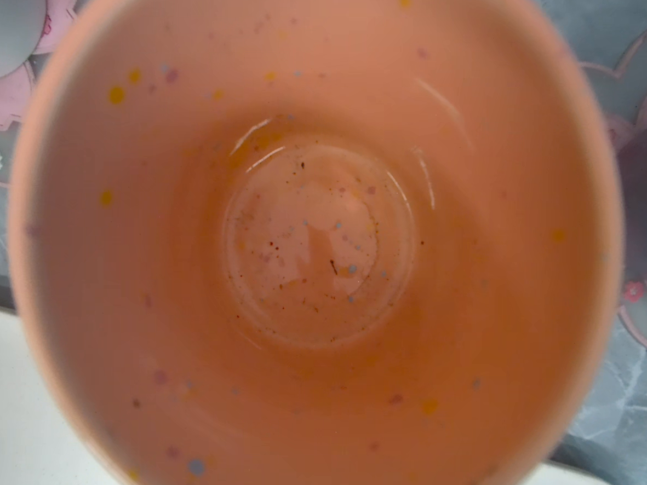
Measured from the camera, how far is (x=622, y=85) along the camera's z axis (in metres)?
0.183

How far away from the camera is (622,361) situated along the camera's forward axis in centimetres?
18.7

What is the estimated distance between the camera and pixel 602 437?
187 millimetres

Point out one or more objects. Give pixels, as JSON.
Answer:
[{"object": "peach-orange cup", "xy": [313, 225]}]

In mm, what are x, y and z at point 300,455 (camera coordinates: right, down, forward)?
(-5, 41, 76)

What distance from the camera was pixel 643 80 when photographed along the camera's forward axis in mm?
183

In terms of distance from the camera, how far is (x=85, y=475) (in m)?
0.183

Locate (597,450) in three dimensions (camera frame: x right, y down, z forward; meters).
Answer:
(0.138, 0.099, 0.188)

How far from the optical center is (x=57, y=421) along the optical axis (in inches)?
7.17

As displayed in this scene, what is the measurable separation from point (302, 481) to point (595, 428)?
7.47 inches

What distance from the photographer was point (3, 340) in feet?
0.593

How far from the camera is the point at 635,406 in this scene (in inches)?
7.39
